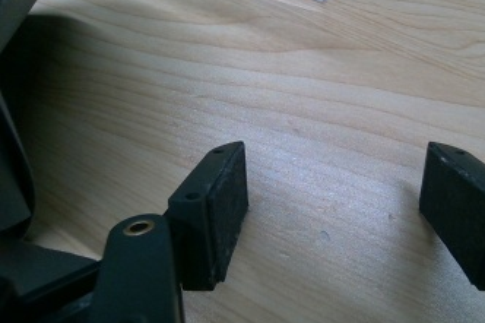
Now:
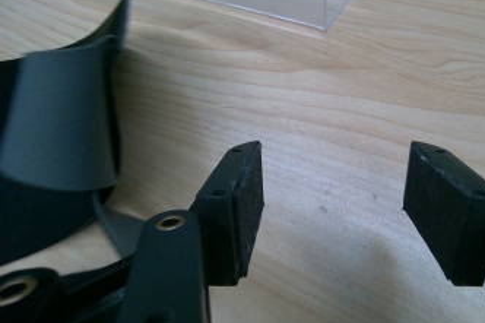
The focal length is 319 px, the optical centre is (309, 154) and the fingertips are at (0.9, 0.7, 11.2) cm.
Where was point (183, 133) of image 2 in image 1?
[143, 131]
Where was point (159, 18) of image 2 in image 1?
out of view
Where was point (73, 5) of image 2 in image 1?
out of view
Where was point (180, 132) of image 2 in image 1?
[139, 129]
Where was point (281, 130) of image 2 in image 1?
[270, 128]
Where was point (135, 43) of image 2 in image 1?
[84, 11]
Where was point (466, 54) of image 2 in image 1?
out of view
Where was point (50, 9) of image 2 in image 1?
out of view
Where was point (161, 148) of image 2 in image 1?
[114, 150]
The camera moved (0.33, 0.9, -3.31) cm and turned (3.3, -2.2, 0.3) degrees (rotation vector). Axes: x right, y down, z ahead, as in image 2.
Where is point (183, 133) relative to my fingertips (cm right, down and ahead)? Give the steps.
Same point in image 1: (143, 131)
Lens distortion: small
Corrected for the turn = (143, 131) rotated by (-3.3, 2.2, -0.3) degrees = (159, 150)
Disparity in x = 159 - 183 = -24 px
Pixels from centre = 159 - 309 = -150 px
Depth = (focal length * move right - pixels from centre * move ahead) / disparity = (319 * 0.33 - (-150) * (-3.31)) / (-24) = (105.27 - 496.5) / (-24) = -391.23 / (-24) = 16.3 cm
Right of the camera = (x - centre x) * depth / focal length = (183 - 309) * 16.3 / 319 = -6.4 cm
Down from the camera = (y - centre y) * depth / focal length = (133 - 154) * 16.3 / 319 = -1.1 cm
Offset = (right, down, depth) - fingertips = (-6.4, -1.1, 16.3) - (0.9, 0.7, 11.2) = (-7.3, -1.8, 5.1) cm
Between the fingers? no
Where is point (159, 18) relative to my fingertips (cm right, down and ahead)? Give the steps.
Same point in image 1: out of view, so can't triangulate
Depth by eye: about 21.0 cm
Right of the camera = (x - centre x) * depth / focal length = (159 - 309) * 21.0 / 319 = -9.9 cm
Down from the camera = (y - centre y) * depth / focal length = (18 - 154) * 21.0 / 319 = -9.0 cm
Offset = (right, down, depth) - fingertips = (-9.9, -9.0, 21.0) - (0.9, 0.7, 11.2) = (-10.8, -9.7, 9.8) cm
Between the fingers? no
